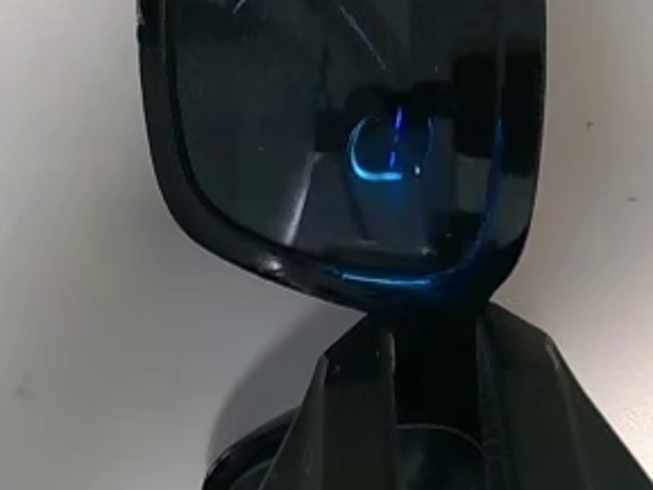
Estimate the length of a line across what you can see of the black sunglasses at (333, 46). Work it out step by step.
True size ≈ 5.4 cm
Edges: (142, 59), (545, 32)
Size in the image = √((545 - 142)² + (59 - 32)²) = 404 px
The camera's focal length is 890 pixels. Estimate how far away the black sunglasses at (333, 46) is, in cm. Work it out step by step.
Distance = focal length · true size / size in the image = 890 · 5.4 / 404 = 11.9 cm
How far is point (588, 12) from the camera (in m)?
0.14
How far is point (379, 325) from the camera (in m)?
0.12
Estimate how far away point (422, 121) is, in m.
0.12
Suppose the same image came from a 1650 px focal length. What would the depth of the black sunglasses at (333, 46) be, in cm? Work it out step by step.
Distance = focal length · true size / size in the image = 1650 · 5.4 / 404 = 22.1 cm
